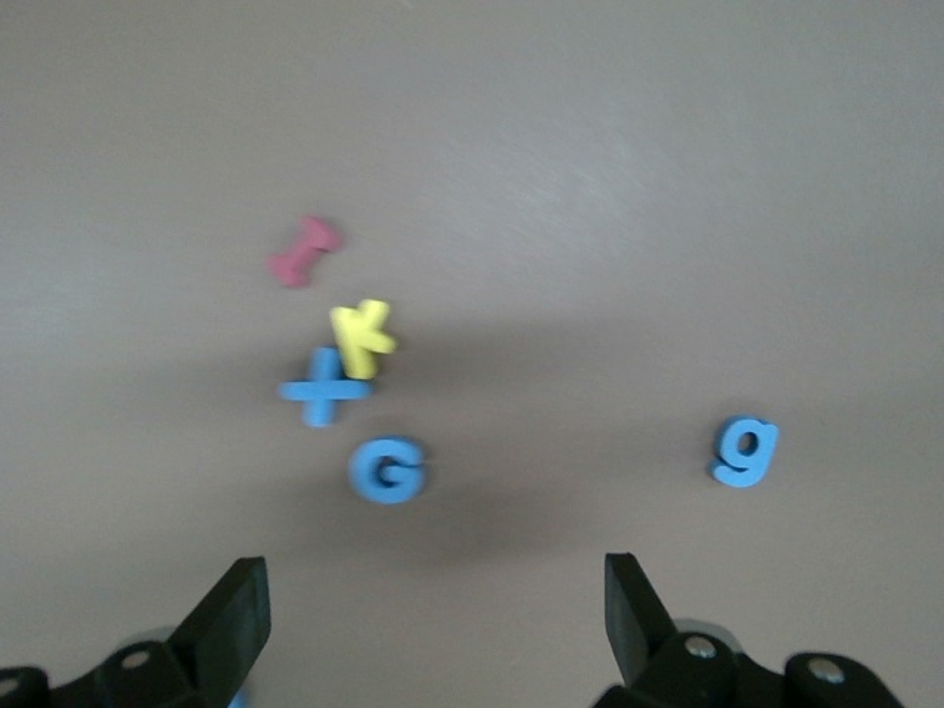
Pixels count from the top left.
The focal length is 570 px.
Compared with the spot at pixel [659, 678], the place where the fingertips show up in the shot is higher.
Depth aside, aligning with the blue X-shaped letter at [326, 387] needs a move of 57 mm left and 33 mm up.
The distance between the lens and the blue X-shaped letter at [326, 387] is 265 mm.
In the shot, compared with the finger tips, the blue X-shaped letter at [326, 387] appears higher.
